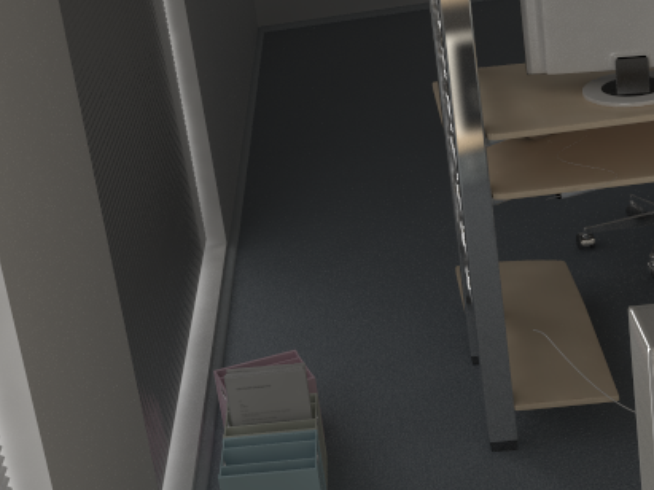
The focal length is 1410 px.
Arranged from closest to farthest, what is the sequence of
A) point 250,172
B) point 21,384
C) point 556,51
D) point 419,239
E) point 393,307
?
point 21,384
point 556,51
point 393,307
point 419,239
point 250,172

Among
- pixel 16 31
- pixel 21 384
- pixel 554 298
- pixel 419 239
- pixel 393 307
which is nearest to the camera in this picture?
pixel 21 384

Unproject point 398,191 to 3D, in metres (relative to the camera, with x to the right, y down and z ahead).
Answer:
(0.28, -0.21, 5.60)

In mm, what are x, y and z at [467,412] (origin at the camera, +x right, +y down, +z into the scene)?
(382, 464, 4061)

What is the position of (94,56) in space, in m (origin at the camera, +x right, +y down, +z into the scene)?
(-0.58, -0.47, 3.49)

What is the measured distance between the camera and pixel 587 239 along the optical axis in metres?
4.89

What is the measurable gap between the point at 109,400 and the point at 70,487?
1.35 ft

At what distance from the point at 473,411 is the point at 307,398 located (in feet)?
1.78

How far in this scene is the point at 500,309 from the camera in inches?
146

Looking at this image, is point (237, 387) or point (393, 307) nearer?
point (237, 387)

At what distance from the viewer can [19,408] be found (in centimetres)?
228

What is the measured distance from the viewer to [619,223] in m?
4.86

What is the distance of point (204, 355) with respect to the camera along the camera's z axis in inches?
175

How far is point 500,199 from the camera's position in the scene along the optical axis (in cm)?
363

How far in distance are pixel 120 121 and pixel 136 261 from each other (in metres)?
0.38

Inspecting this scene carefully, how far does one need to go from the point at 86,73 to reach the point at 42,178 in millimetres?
906

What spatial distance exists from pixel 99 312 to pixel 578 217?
8.77ft

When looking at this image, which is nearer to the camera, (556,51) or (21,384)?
(21,384)

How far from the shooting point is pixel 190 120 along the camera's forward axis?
198 inches

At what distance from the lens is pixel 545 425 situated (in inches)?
156

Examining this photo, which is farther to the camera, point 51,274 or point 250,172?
point 250,172

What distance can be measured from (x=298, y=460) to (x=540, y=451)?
0.68 metres

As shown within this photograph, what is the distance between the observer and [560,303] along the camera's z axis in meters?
4.29
